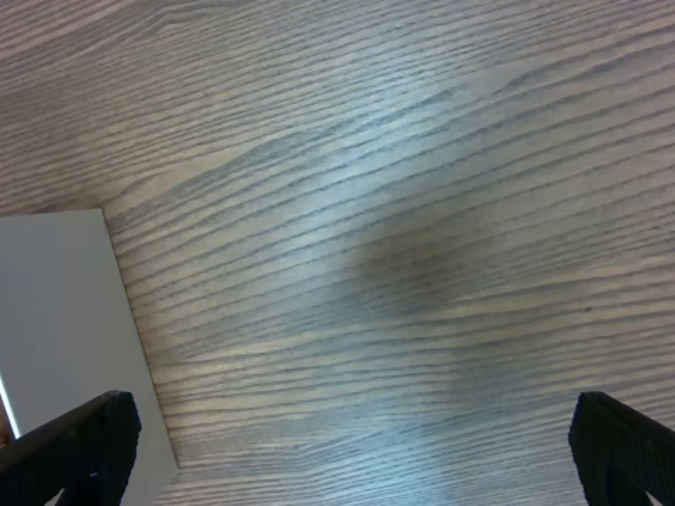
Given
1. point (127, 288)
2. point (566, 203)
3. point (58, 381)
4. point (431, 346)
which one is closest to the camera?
point (58, 381)

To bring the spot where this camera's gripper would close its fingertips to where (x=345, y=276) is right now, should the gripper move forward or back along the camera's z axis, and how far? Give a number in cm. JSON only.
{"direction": "forward", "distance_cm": 18.4}

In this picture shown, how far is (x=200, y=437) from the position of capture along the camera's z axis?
309 mm

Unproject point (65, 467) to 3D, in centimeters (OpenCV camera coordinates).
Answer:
(-4.5, 3.5, 7.5)

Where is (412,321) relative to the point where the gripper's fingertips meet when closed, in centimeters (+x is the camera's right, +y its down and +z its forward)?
(4.4, 0.7, 18.3)

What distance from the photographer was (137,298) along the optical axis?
299 mm

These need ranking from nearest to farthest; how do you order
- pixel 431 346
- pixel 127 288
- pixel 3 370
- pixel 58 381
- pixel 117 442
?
1. pixel 117 442
2. pixel 3 370
3. pixel 58 381
4. pixel 431 346
5. pixel 127 288

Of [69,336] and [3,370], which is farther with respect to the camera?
[69,336]

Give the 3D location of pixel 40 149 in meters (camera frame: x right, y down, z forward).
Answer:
(-0.189, -0.066, 0.292)

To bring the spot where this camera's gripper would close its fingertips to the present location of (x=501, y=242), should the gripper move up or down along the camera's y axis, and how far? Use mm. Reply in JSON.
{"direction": "up", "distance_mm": 41}

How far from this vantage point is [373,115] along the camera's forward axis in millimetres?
262

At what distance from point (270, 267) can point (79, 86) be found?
0.534 feet

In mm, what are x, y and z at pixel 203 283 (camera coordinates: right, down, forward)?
(-85, 19, 292)

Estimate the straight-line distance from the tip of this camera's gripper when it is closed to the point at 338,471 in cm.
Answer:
23.2

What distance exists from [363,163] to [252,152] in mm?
67

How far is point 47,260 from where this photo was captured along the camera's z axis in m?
0.239

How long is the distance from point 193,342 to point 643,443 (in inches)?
10.66

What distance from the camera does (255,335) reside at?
29.2cm

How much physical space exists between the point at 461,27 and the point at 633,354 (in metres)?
0.213

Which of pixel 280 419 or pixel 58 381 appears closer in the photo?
pixel 58 381

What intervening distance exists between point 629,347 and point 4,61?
0.419 m

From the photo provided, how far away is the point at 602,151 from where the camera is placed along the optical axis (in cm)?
24.8

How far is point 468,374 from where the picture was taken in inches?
10.94

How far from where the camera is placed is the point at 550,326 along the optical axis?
26.7cm

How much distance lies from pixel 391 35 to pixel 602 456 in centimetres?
23.5

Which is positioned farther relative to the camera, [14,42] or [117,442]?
[14,42]

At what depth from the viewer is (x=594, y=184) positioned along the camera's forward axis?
25.2cm
